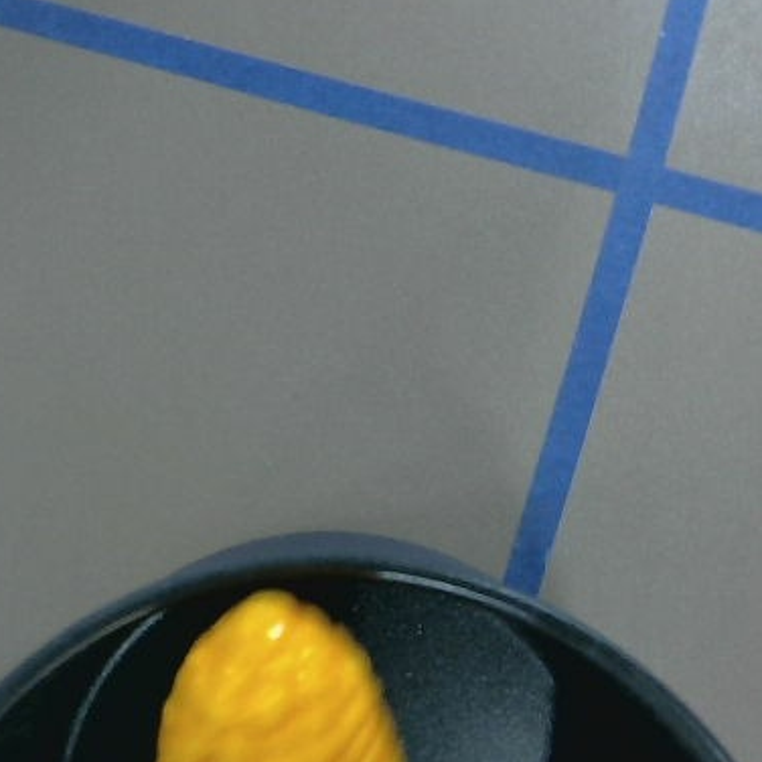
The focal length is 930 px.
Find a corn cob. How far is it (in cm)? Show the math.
Pixel: (278, 760)
Endpoints: (159, 736), (396, 736)
Span in the image = 396 - 159 = 237 px
Physical span ≈ 4.6 cm
Depth = focal length × physical span / span in the image = 930 × 4.6 / 237 = 18.1 cm
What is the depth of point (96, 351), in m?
0.26
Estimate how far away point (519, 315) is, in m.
0.25
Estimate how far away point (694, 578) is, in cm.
24.6
